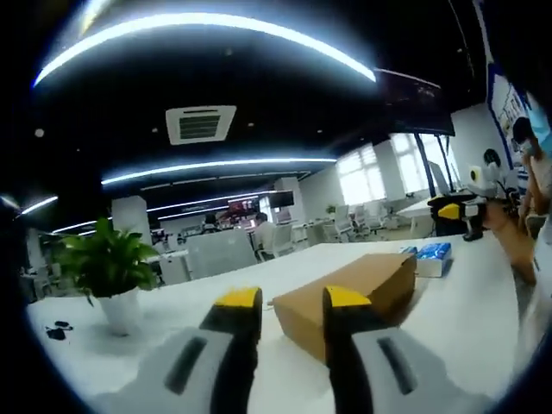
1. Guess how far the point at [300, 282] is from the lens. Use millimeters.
around 625 millimeters
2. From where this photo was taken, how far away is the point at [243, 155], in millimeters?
around 3926 millimeters
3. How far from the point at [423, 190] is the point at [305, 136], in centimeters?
around 314.8 centimeters
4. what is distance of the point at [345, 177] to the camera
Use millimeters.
around 5403 millimeters
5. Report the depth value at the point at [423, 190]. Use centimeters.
around 354.4 centimeters
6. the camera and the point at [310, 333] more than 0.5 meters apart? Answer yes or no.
no
